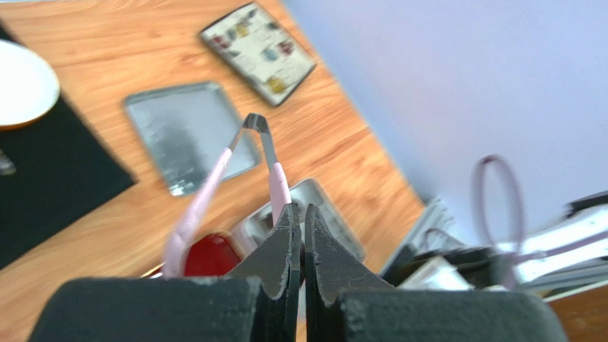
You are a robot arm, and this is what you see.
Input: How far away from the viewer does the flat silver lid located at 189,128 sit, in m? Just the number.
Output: 0.595
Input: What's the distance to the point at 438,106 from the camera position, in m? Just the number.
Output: 0.813
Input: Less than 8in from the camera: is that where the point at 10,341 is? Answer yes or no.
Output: no
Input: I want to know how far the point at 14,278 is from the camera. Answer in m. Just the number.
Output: 0.388
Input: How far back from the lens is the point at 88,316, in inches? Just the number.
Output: 1.2
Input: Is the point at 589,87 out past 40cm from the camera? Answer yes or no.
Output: yes
